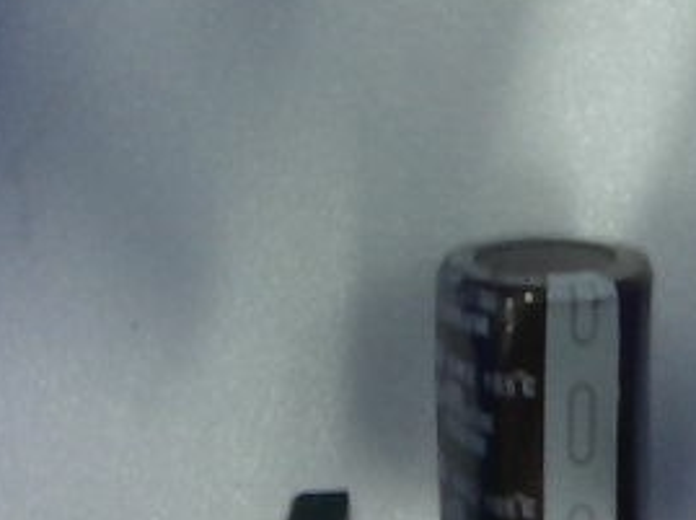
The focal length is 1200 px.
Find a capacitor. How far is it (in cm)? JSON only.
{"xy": [539, 319], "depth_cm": 17.6}
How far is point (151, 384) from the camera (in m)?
0.211
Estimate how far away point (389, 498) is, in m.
0.217
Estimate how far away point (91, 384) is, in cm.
21.1
